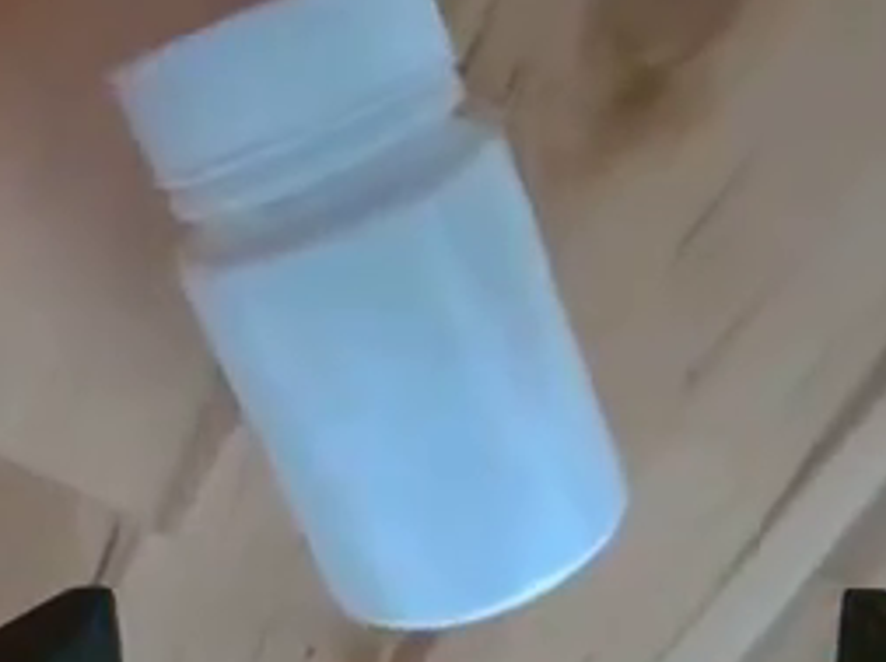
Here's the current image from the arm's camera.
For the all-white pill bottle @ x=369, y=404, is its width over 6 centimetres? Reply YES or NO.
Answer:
NO
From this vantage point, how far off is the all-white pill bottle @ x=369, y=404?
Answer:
About 12.3 centimetres from the camera.
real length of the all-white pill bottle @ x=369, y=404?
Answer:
It measures roughly 7.1 centimetres.
